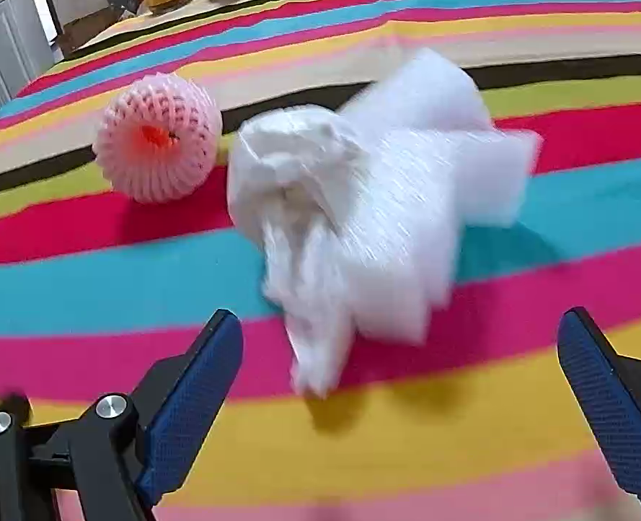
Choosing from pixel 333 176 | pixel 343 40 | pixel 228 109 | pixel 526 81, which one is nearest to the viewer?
pixel 333 176

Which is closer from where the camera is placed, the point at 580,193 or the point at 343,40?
the point at 580,193

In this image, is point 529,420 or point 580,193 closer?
point 529,420

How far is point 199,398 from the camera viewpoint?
96mm

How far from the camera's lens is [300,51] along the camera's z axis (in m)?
0.422

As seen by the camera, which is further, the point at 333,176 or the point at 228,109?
the point at 228,109

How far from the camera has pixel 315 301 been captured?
6.35 inches

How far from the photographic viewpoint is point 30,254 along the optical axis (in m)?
0.281

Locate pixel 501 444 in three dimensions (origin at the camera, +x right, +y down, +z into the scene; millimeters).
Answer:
(61, 68, 141)

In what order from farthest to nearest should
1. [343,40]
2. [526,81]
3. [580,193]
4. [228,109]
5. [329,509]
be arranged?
[343,40]
[228,109]
[526,81]
[580,193]
[329,509]

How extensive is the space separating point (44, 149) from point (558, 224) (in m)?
0.483

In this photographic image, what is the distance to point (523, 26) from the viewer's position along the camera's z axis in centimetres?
38.5

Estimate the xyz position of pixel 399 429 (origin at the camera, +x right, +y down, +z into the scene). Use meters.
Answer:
(0.027, 0.063, 0.155)

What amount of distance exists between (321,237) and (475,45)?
0.308m

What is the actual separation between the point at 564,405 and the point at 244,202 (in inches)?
6.00

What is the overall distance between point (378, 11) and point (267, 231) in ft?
1.384

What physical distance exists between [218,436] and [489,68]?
1.100ft

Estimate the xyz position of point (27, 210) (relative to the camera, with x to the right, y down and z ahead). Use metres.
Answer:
(-0.258, -0.032, 0.326)

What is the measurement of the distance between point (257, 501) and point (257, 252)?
0.129m

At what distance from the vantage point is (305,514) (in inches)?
5.53

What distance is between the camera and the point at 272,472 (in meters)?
0.154

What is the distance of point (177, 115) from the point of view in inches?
9.70

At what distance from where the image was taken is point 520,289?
182 mm
